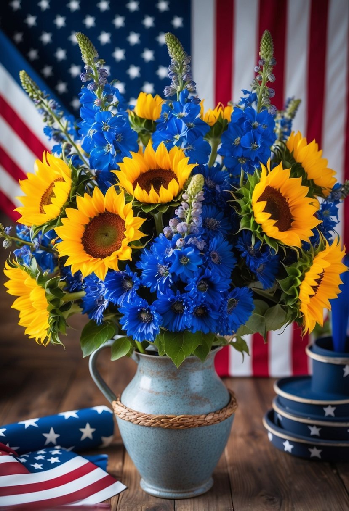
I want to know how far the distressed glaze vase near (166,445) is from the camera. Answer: 135.8 cm
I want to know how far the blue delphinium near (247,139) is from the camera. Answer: 129.4 cm
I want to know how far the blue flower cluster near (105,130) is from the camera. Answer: 128.0 cm
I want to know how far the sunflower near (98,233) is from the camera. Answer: 125.8 cm
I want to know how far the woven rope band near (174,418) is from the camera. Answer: 134.5 cm
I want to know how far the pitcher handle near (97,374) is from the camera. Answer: 144.4 cm
